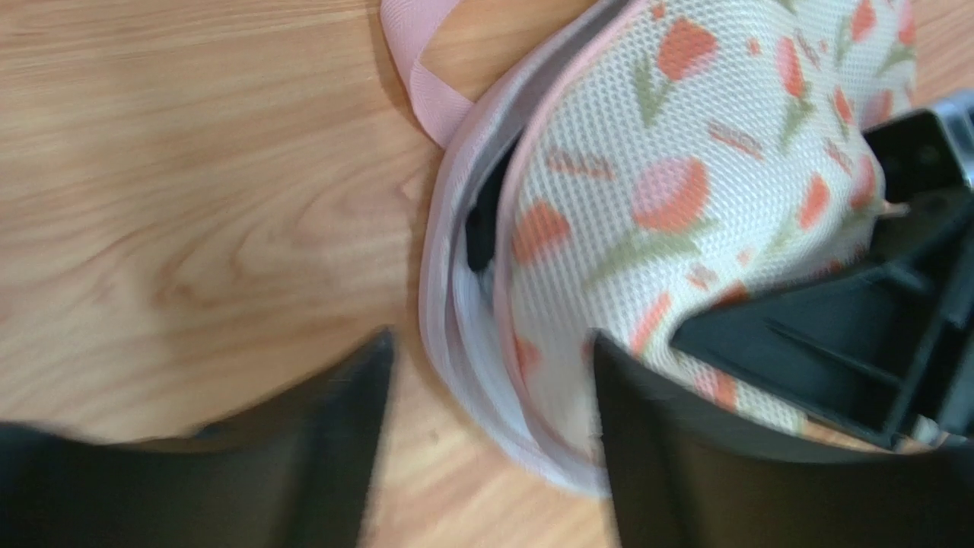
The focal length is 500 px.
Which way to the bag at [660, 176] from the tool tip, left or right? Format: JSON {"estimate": "right"}
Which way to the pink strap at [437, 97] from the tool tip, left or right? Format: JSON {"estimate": "left"}
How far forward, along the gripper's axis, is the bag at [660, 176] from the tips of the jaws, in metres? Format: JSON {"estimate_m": 0.051}
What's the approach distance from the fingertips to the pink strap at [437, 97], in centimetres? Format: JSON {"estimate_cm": 7.6}
